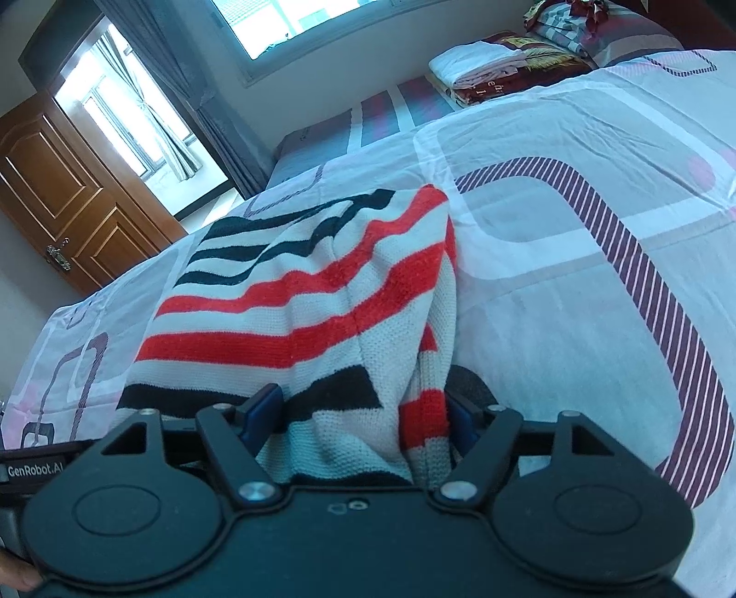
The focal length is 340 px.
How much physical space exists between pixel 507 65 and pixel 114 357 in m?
1.237

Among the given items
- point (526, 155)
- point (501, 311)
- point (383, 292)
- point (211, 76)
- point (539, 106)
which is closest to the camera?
point (383, 292)

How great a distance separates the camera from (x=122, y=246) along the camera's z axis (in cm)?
170.9

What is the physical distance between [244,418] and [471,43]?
168.5 centimetres

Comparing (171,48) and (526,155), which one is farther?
(171,48)

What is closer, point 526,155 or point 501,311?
point 501,311

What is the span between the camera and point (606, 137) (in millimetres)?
202

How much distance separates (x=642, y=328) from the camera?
122 mm

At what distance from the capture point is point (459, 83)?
0.870 m

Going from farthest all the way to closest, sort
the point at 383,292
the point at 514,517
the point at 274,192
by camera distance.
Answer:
the point at 274,192
the point at 383,292
the point at 514,517

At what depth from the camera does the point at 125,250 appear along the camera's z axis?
1.733m

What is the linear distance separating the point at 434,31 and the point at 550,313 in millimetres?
1750

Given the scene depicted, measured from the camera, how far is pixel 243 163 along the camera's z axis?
1.553 metres

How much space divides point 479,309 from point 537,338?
0.036 m

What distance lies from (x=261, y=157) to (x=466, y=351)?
173.9 centimetres

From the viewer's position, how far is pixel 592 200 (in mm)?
177

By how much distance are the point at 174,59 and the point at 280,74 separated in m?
0.552

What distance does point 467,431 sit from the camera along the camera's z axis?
9.6 centimetres

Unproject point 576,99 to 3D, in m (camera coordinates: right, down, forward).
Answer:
(0.223, -0.224, 0.251)

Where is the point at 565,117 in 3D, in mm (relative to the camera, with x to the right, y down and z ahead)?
(190, -184, 239)

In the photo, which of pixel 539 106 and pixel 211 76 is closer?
pixel 539 106

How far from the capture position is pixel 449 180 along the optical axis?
0.827 feet

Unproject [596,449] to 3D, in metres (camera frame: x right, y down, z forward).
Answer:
(0.059, 0.034, 0.067)
